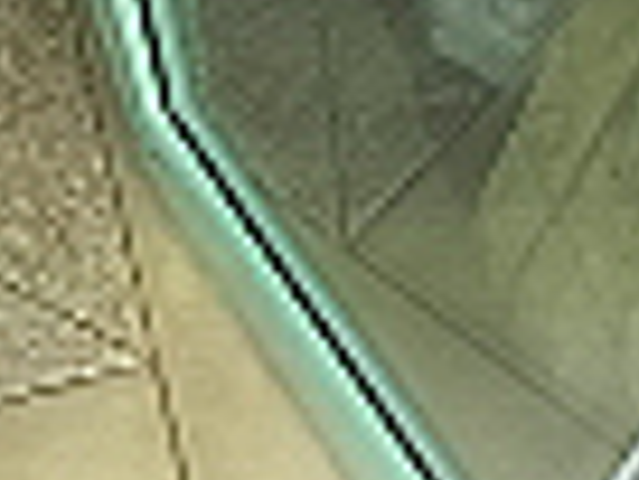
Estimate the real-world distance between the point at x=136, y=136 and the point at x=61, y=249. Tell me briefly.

About 0.22 meters.

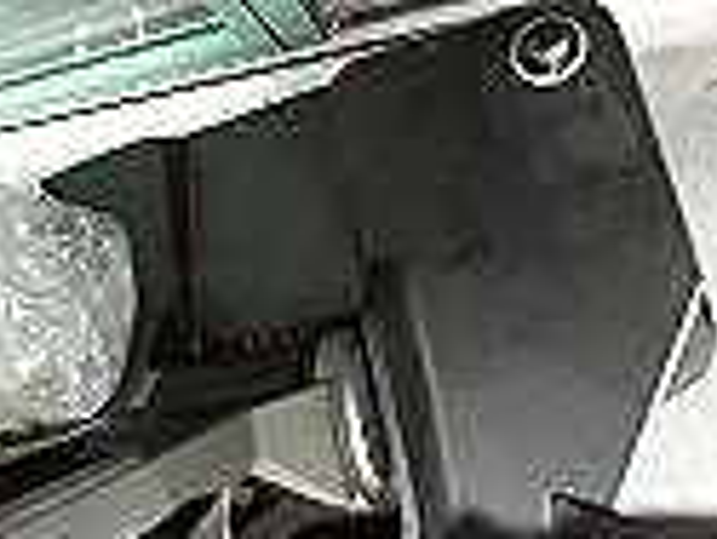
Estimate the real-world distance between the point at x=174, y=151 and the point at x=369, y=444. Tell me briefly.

About 0.36 meters.

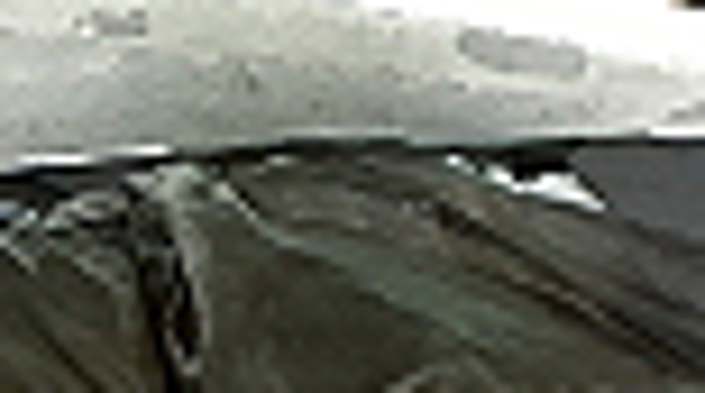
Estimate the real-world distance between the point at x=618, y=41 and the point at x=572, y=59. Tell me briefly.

About 0.07 meters.

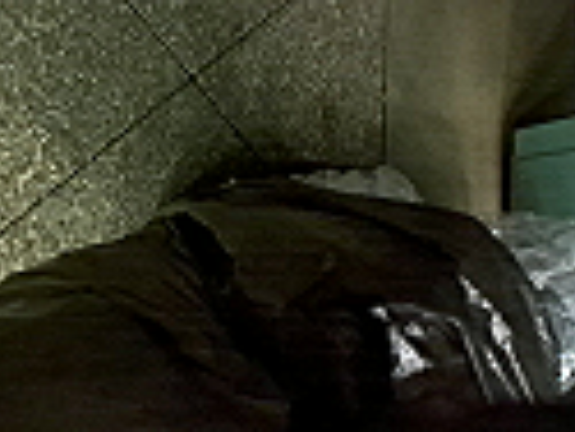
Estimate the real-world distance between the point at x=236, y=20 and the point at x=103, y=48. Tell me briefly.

About 0.25 meters.

